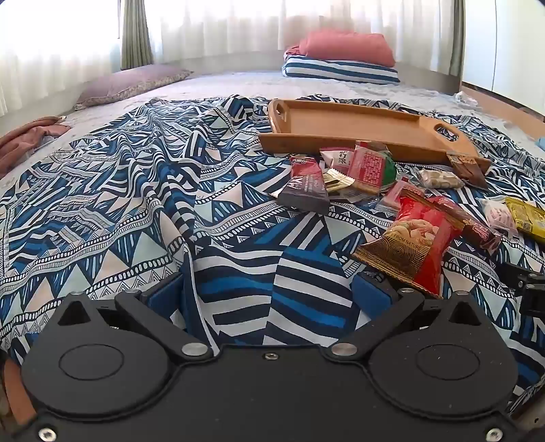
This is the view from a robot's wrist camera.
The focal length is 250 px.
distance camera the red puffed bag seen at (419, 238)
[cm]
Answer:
14.1 cm
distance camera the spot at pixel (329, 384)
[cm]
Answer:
4.7 cm
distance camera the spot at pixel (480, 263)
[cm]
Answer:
15.5 cm
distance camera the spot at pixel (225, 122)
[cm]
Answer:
38.9 cm
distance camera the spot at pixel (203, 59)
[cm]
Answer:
146.3 cm
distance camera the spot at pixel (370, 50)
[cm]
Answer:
111.4 cm
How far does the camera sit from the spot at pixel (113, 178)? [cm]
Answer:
28.3 cm
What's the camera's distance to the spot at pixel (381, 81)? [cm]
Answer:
115.6 cm
